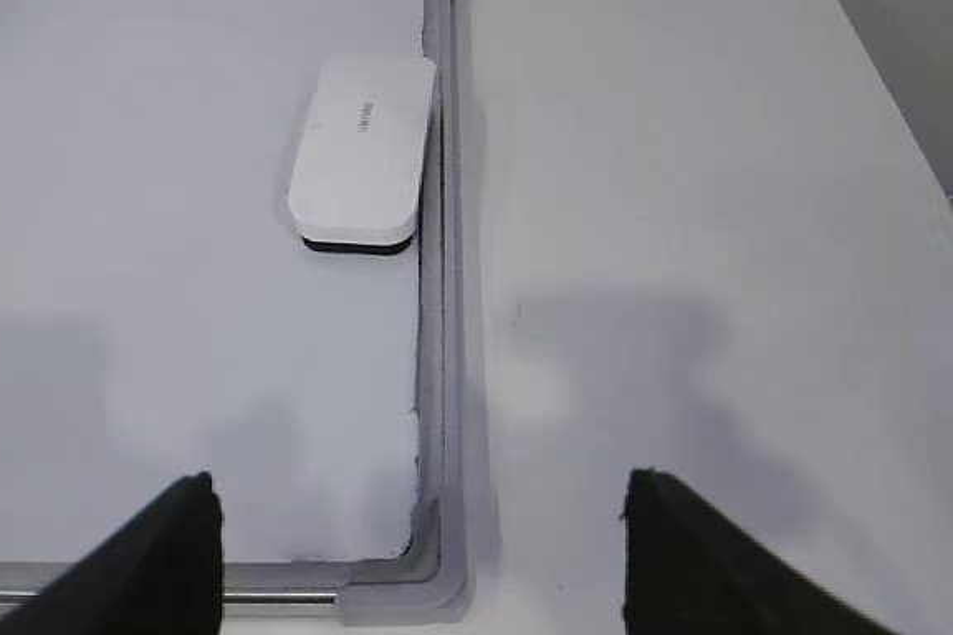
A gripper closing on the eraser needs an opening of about 63 mm.
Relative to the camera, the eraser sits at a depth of 403 mm.
